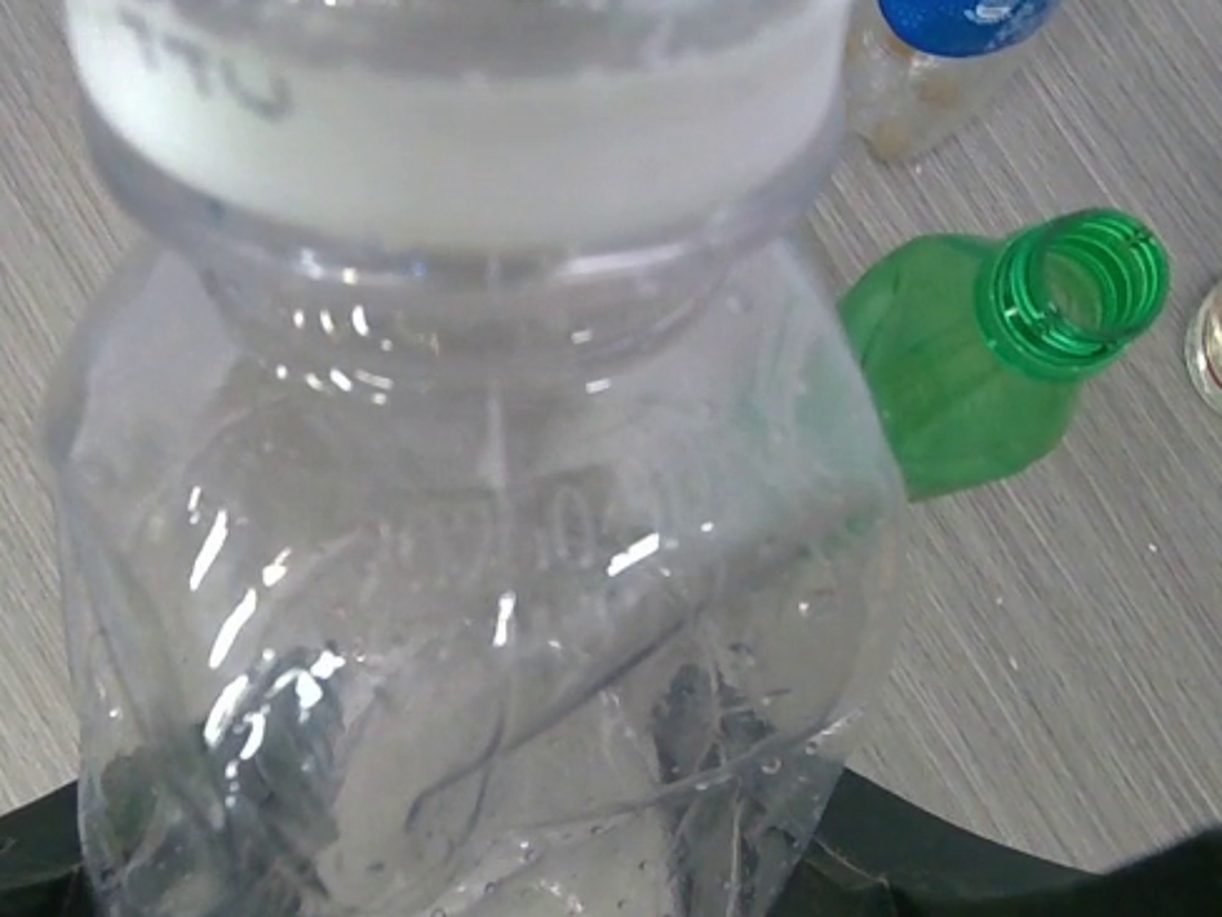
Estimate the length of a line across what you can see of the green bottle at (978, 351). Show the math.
True span ≈ 6.2 cm
Edge pixels: (872, 391), (1168, 280)
Span in pixels = √((1168 − 872)² + (391 − 280)²) = 316 px
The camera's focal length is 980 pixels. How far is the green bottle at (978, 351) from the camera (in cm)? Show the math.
Depth = focal length × true span / span in pixels = 980 × 6.2 / 316 = 19.2 cm
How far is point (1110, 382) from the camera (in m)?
0.338
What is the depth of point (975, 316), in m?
0.196
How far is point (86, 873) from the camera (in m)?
0.069
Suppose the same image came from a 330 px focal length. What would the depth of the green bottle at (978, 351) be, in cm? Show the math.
Depth = focal length × true span / span in pixels = 330 × 6.2 / 316 = 6.5 cm
